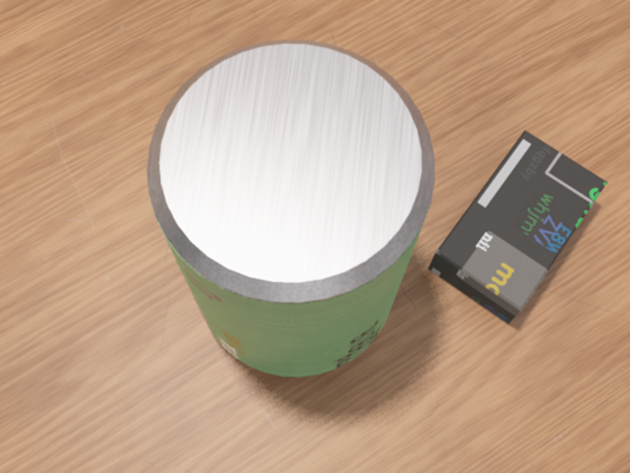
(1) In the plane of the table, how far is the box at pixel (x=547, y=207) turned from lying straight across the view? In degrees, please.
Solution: 53°.
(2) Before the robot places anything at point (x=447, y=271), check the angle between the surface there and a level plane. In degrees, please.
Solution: 90°.
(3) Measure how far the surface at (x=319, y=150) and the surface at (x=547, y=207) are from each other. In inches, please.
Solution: 5 inches.
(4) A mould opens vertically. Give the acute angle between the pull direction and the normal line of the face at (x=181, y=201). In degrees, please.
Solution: 0°.
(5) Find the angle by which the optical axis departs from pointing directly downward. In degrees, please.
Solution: 20°.
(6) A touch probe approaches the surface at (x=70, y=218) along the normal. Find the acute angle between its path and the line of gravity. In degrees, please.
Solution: 0°.
